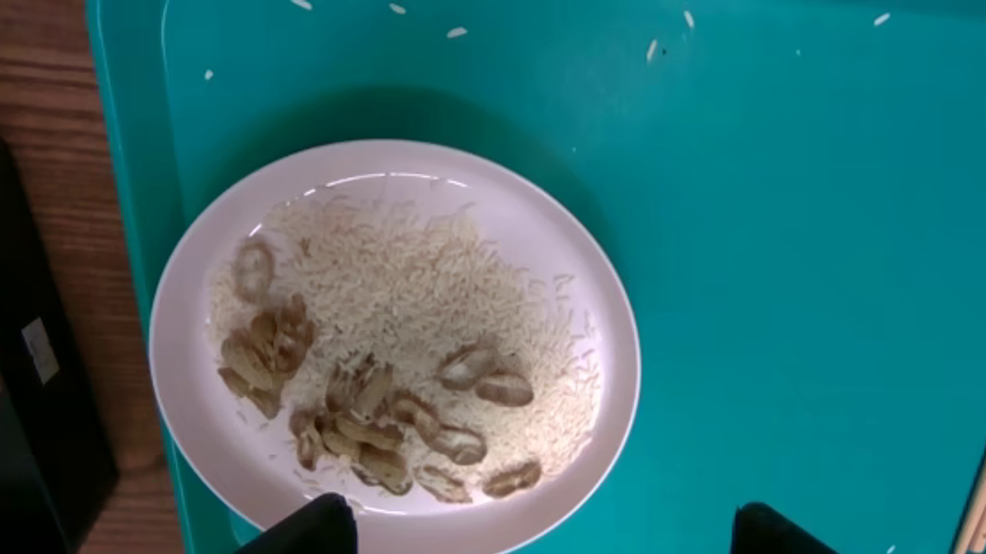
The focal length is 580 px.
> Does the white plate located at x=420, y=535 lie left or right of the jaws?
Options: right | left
left
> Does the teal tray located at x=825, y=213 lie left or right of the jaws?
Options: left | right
right
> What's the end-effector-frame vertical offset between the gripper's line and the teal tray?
up by 0.008 m
